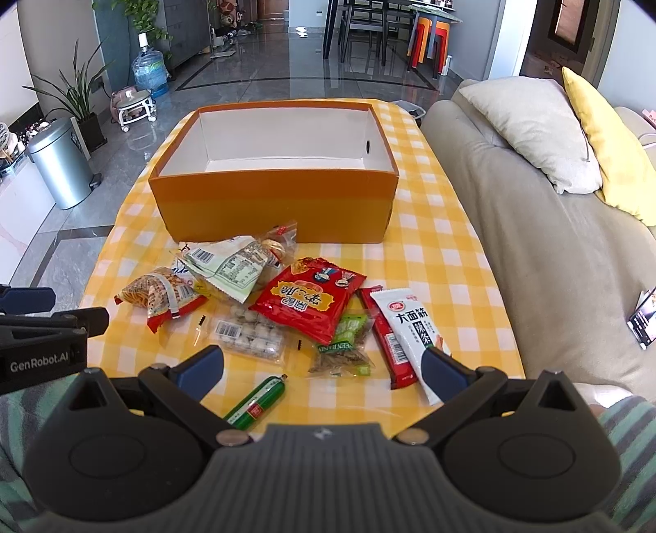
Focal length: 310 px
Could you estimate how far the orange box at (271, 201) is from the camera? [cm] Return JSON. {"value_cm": 34.7}
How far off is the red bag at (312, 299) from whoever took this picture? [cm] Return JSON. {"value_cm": 31.4}
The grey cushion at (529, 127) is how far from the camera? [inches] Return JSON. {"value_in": 21.8}
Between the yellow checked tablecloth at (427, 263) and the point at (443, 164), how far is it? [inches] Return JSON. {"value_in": 20.5}
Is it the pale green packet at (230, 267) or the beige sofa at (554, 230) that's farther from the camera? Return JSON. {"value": "beige sofa"}
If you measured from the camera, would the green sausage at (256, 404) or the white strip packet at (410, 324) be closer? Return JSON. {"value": "green sausage"}
